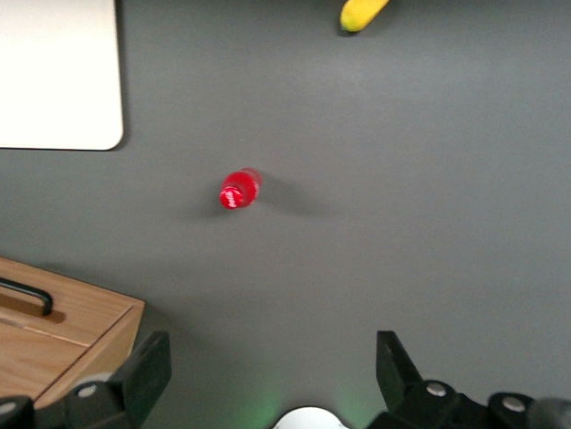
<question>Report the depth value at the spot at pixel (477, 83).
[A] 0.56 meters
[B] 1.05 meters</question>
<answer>[A]</answer>
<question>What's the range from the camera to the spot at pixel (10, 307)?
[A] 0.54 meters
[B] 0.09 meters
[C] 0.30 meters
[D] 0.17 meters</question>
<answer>[A]</answer>
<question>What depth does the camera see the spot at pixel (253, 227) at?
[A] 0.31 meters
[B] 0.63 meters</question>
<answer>[B]</answer>
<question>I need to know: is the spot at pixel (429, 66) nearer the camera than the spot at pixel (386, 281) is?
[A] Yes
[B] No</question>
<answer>[A]</answer>
